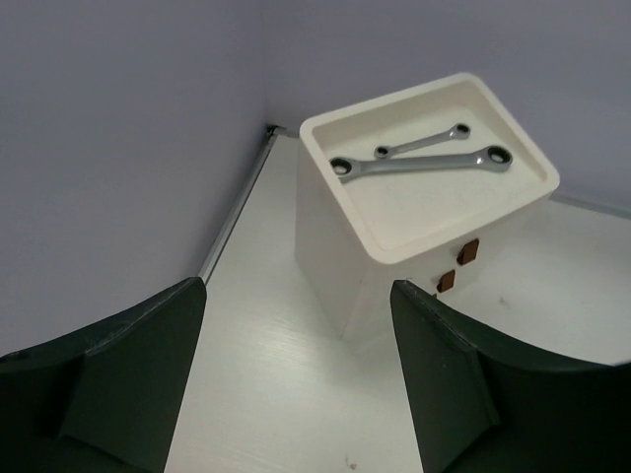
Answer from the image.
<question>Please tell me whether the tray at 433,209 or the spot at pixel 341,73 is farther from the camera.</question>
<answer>The spot at pixel 341,73.</answer>
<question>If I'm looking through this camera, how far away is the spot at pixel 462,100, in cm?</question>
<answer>50.2 cm.</answer>
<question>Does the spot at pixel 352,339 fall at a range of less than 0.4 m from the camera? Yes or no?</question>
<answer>No.</answer>
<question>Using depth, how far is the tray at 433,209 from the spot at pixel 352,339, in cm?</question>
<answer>24.8 cm.</answer>
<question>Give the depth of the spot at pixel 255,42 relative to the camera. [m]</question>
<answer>0.654 m.</answer>
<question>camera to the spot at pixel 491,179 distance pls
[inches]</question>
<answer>17.5 in.</answer>
